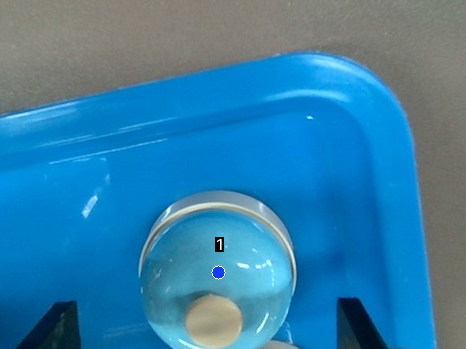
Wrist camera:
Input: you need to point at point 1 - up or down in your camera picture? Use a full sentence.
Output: For pointing at point 1, the required shift in the wrist image is up.
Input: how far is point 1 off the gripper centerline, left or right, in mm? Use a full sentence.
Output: I need to move sideways to line up with point 1, and the move is 4 millimeters to the right.
